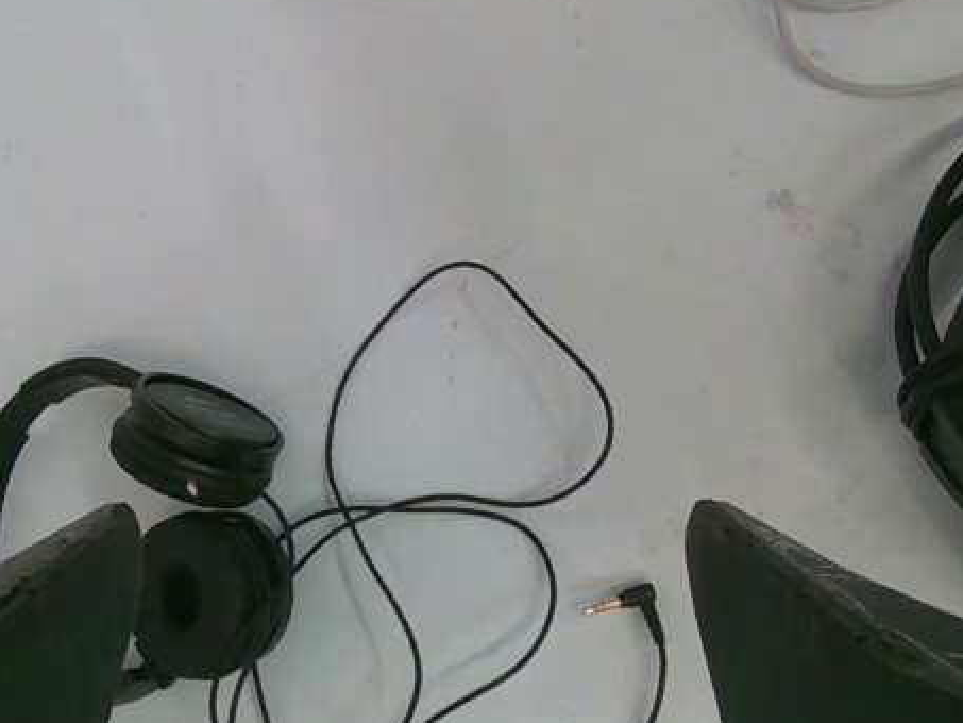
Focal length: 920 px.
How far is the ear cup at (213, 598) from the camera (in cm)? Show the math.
Real span ~ 6.5 cm
Edges: (213, 513), (213, 679)
Span in pixels = 679 - 513 = 166 px
Distance from the camera = focal length * real span / span in pixels = 920 * 6.5 / 166 = 36.0 cm
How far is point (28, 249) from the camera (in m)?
0.503
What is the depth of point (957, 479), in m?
0.302
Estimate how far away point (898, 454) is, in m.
0.337
